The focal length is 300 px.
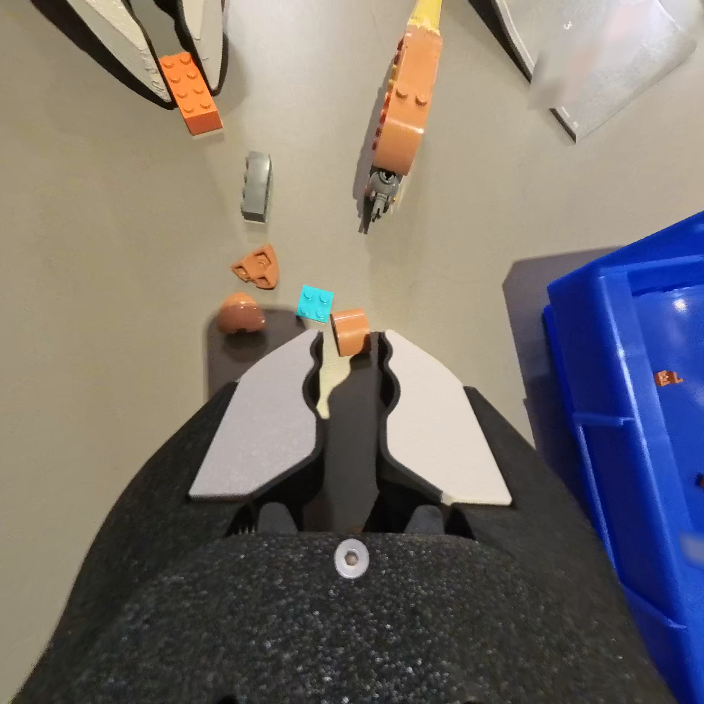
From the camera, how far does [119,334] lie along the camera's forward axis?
13.6 centimetres

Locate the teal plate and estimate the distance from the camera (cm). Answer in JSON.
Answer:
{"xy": [314, 303], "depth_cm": 14.8}

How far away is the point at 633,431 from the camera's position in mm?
114

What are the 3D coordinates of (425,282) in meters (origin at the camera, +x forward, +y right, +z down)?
(0.162, 0.040, -0.038)

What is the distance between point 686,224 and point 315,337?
5.06 inches

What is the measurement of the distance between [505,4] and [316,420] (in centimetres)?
26.2

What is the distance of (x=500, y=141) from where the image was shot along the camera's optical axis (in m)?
0.177

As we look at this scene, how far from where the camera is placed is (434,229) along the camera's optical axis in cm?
16.5

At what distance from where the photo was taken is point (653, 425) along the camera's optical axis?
11.4 cm

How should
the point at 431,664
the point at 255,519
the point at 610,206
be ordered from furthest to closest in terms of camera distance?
the point at 610,206 → the point at 255,519 → the point at 431,664

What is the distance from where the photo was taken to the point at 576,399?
13.5 cm

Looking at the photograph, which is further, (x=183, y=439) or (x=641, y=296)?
(x=641, y=296)

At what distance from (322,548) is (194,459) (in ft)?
0.125

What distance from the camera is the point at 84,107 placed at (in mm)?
143

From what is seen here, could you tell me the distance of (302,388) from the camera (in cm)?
9.2

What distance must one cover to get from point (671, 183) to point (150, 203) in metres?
0.314

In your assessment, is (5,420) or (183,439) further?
(5,420)

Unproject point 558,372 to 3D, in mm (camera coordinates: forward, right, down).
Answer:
(164, 114, 11)
